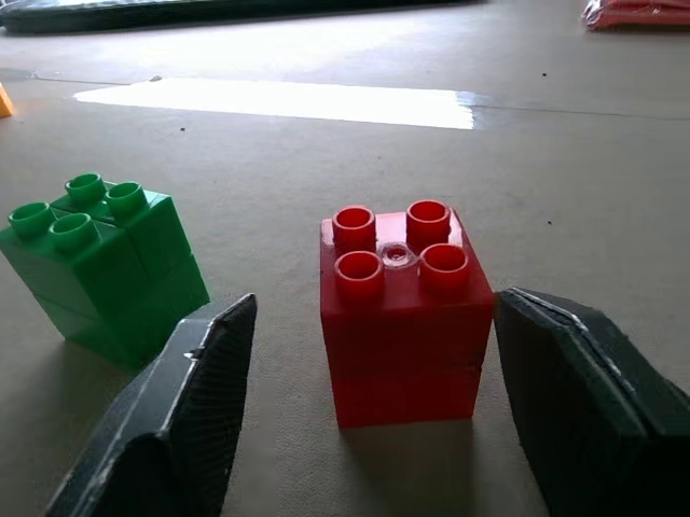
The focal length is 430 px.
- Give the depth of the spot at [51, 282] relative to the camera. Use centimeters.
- In this image, the depth of the spot at [51, 282] is roughly 10.6 cm.
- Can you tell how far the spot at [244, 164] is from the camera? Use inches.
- The z-distance from the camera to the spot at [244, 164] is 8.2 in.
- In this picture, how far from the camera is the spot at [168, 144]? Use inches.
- The distance between the lens and the spot at [168, 144] is 9.3 in.
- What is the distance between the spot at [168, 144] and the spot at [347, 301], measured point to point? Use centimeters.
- Taking depth into account, the spot at [168, 144] and the spot at [347, 301] are 19.6 cm apart.
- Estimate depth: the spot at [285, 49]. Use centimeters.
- The spot at [285, 49] is at a depth of 35.4 cm.
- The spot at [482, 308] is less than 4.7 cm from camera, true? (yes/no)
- No.
